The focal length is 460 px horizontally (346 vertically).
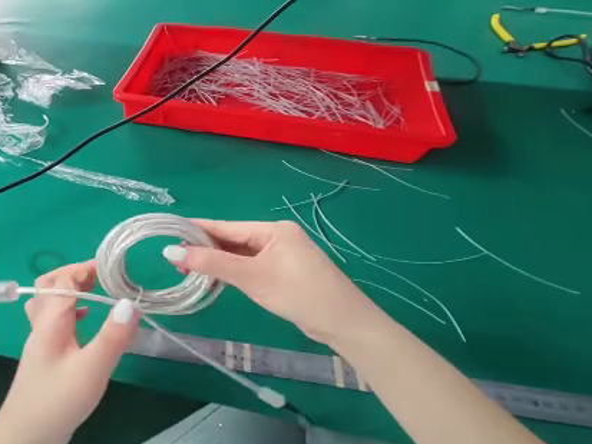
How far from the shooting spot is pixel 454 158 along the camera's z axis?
25.59 inches

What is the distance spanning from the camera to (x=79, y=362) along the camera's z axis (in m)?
0.243

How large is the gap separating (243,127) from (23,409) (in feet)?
1.373

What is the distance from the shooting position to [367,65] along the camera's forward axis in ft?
2.313

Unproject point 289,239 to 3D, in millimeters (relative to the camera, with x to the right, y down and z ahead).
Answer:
(-5, 13, 303)

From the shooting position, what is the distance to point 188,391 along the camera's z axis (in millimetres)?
367

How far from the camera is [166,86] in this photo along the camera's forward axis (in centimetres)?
59.6

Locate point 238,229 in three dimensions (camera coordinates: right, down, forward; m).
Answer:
(-0.036, 0.007, 0.309)

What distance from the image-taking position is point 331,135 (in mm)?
551

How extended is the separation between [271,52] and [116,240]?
21.85 inches

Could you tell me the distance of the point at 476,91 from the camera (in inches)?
30.07

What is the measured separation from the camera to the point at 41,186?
42.9 centimetres

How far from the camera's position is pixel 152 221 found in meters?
0.278

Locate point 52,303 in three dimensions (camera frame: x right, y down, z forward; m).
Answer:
(-0.145, 0.071, 0.270)

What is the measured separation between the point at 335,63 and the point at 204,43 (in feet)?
0.628
